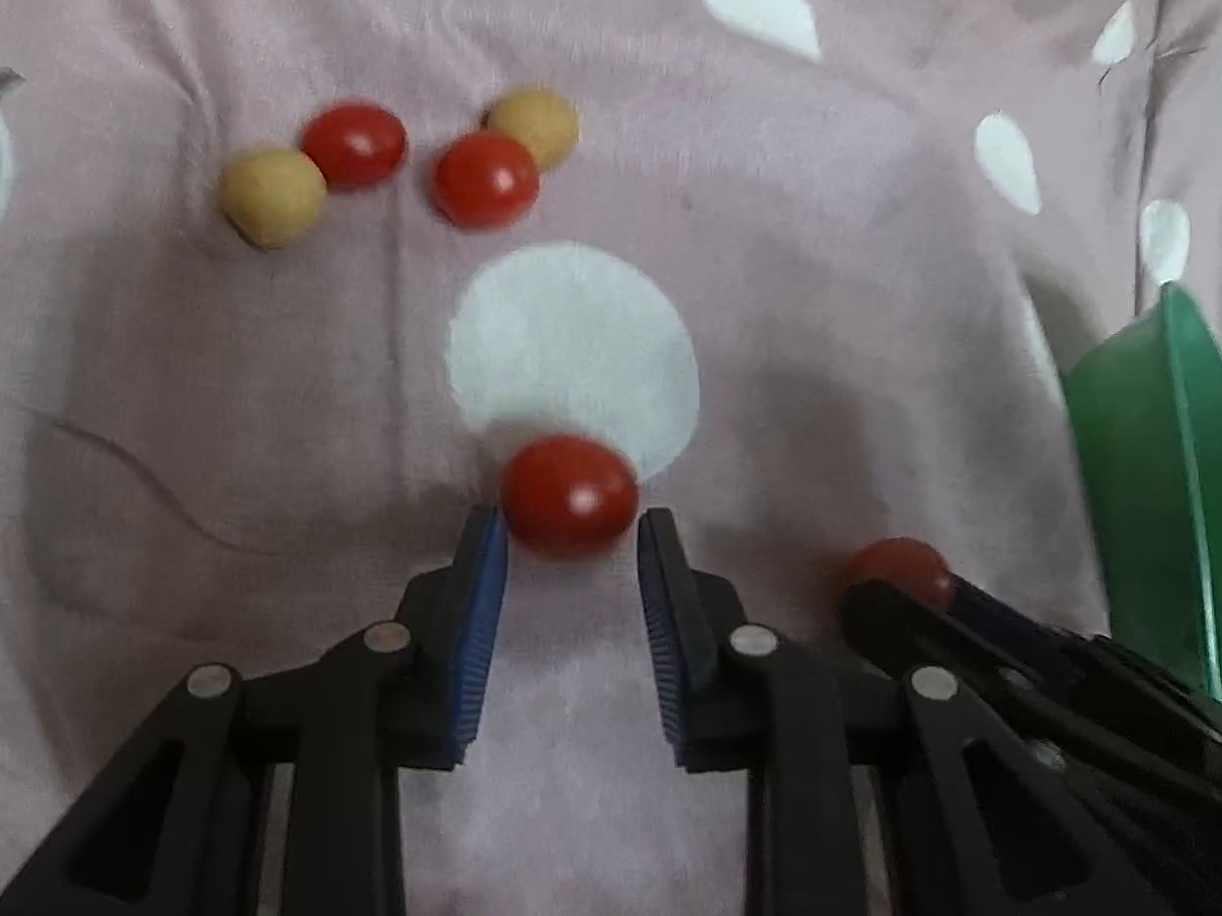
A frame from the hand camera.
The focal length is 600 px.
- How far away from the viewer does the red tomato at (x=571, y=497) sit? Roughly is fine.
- Roughly 117 mm.
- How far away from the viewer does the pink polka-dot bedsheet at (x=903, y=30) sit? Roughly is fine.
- Roughly 241 mm.
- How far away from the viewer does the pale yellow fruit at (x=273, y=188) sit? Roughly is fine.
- Roughly 125 mm.
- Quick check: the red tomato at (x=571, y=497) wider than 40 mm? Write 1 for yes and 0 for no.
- 0
